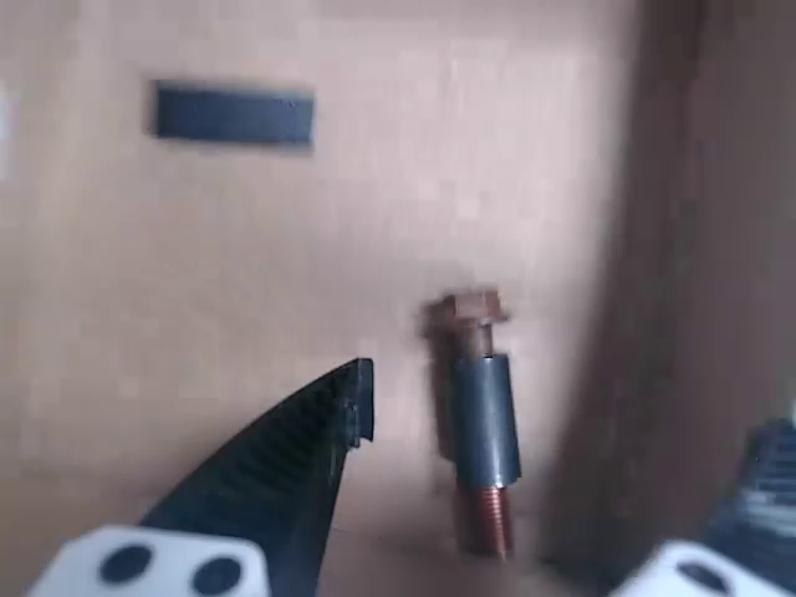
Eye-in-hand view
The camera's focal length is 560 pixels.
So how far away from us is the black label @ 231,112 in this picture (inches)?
6.8 in.

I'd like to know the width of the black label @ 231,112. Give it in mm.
19 mm.

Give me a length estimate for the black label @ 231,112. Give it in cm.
5.0 cm.

